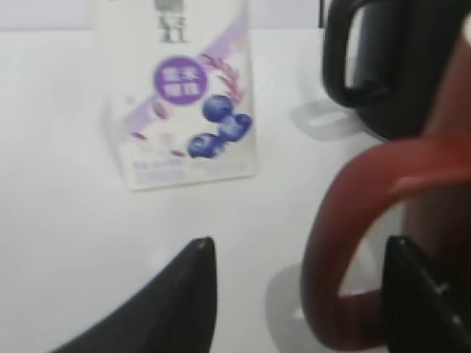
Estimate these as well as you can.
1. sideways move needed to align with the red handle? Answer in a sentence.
The horizontal offset in the image from the tool tip to the red handle is 1.9cm to the right.
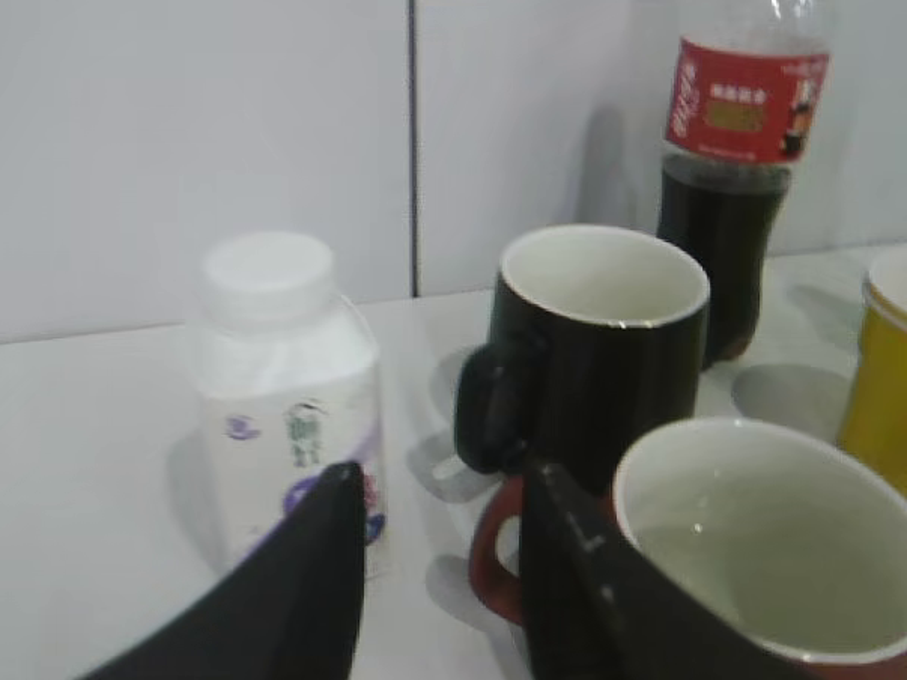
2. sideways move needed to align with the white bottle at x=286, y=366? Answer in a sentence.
The horizontal offset in the image from the tool tip to the white bottle at x=286, y=366 is 4.4cm to the left.
